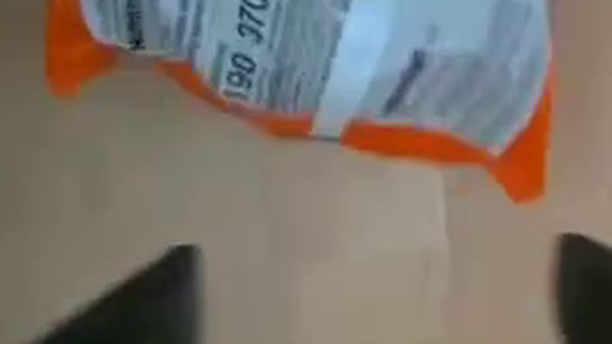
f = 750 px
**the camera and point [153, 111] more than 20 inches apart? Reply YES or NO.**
NO

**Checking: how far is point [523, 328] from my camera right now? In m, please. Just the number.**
0.215

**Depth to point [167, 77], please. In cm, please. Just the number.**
18.4

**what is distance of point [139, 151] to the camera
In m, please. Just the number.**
0.191

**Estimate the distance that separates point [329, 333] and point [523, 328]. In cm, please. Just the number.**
5.5

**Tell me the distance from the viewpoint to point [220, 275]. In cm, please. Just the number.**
20.6

